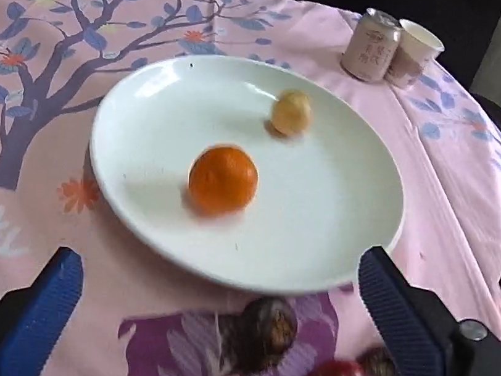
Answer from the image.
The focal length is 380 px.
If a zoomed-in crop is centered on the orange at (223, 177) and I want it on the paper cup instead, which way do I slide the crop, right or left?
right
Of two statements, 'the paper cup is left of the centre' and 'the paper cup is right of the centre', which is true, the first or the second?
the second
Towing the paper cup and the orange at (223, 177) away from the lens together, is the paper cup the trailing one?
no
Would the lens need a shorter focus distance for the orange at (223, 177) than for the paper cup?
yes
